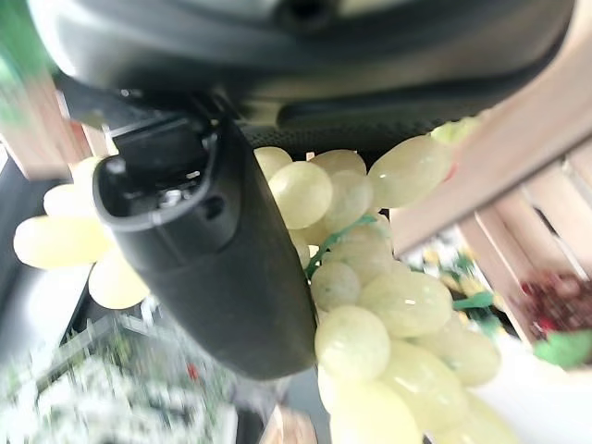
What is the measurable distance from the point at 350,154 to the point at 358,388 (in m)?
0.07

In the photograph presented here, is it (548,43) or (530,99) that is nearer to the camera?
(548,43)

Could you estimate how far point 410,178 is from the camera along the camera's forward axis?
0.308 feet

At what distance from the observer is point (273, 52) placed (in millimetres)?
42

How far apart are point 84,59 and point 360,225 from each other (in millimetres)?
89

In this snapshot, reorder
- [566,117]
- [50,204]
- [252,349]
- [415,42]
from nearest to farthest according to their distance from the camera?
[415,42] < [252,349] < [50,204] < [566,117]

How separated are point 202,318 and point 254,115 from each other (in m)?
0.05

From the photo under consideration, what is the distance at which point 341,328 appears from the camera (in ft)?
0.26

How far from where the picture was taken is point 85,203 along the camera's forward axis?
9.7cm

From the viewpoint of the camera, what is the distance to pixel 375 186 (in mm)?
99

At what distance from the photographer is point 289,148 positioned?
4.08 inches

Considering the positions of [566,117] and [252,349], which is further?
[566,117]

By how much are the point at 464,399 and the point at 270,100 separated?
10.2cm

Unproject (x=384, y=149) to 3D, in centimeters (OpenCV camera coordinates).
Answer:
(3.2, -2.9, 9.9)

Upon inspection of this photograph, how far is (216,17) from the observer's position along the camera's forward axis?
0.04 m

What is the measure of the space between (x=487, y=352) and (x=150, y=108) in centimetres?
12.7

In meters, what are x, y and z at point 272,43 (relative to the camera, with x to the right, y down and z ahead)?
(-0.003, -0.027, 0.041)

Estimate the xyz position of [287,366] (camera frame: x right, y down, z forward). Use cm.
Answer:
(-0.2, 4.1, 8.3)

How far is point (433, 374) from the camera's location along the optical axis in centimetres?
8.4

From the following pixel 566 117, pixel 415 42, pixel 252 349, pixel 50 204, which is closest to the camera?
pixel 415 42

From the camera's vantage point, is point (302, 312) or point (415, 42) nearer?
point (415, 42)

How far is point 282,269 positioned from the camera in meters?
0.07

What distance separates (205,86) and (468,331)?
120 millimetres
